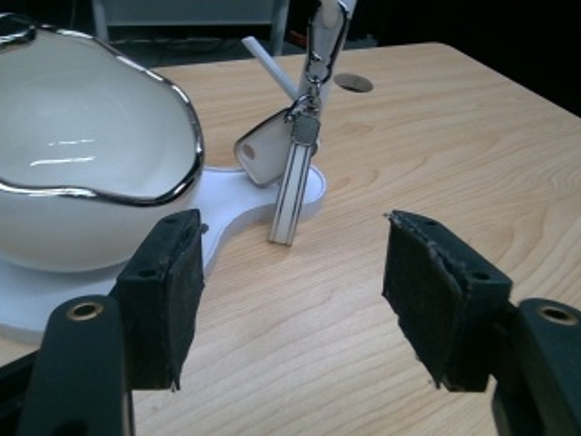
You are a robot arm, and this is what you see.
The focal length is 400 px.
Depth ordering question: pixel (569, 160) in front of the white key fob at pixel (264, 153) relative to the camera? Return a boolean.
False
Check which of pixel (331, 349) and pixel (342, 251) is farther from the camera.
Of the pair pixel (331, 349) and pixel (342, 251), the one farther out is pixel (342, 251).
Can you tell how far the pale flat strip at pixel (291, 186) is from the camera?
The pale flat strip at pixel (291, 186) sits 25.6 centimetres from the camera.
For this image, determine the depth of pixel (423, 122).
The camera depth at pixel (423, 122) is 44.6 centimetres.
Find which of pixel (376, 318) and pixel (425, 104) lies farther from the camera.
Measured from the camera, the farther of pixel (376, 318) and pixel (425, 104) is pixel (425, 104).
